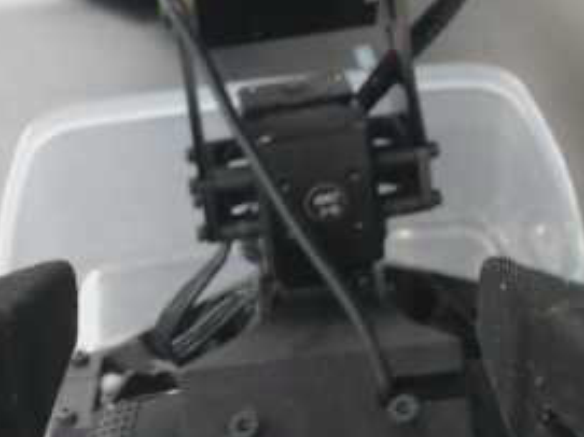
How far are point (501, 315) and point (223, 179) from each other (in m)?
0.159

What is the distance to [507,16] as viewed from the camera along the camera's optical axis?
0.624 metres

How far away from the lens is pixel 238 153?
297 millimetres

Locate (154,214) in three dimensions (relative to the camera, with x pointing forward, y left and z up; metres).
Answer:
(0.494, 0.049, 0.002)

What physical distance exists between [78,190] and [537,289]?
35.9 cm

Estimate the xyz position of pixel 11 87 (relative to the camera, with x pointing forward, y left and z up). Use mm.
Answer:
(599, 120, 56)

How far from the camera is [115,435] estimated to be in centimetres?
27.5

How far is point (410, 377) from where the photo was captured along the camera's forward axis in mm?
258

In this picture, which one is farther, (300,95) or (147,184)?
(147,184)

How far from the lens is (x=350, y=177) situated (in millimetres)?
288

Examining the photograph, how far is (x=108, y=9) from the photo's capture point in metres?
0.642

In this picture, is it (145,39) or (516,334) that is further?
(145,39)

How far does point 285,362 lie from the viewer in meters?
0.262

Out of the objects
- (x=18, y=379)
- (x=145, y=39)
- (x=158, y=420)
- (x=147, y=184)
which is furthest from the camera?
(x=145, y=39)

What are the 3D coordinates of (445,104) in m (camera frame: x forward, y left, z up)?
(0.494, -0.054, 0.040)

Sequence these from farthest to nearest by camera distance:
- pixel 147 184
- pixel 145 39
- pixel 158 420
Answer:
1. pixel 145 39
2. pixel 147 184
3. pixel 158 420

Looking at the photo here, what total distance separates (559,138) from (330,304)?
299mm

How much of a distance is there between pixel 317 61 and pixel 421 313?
0.934ft

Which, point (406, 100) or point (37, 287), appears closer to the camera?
point (37, 287)

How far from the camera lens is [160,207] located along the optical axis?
0.494 meters

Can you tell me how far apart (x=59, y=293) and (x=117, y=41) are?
0.485 metres

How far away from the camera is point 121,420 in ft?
0.907

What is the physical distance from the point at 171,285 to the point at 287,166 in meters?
0.213
